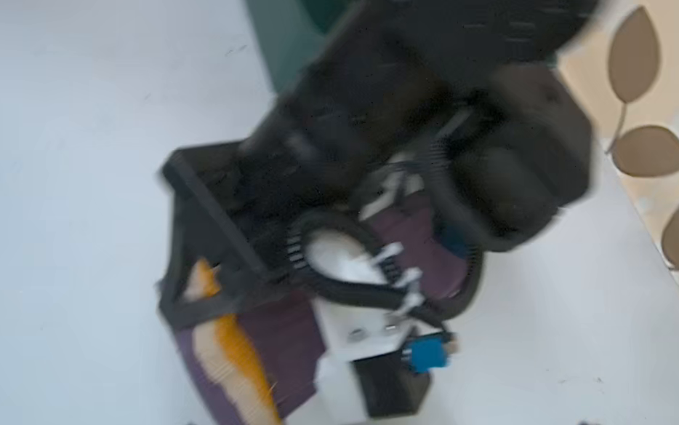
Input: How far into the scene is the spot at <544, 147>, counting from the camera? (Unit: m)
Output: Its depth is about 0.189 m.
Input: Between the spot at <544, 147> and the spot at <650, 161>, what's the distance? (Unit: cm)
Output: About 52.9 cm, straight-line.
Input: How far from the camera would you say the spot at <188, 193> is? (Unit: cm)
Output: Around 20.9 cm.
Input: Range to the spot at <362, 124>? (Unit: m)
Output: 0.195 m, roughly.
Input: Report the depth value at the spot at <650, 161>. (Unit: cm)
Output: Roughly 60.4 cm.
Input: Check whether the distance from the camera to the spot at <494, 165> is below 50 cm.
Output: Yes
